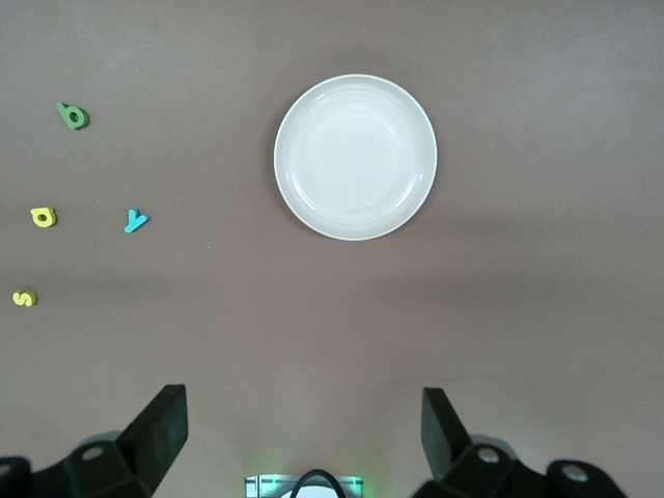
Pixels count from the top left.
farthest of the beige plate @ [355, 156] and pixel [391, 429] - Pixel [391, 429]
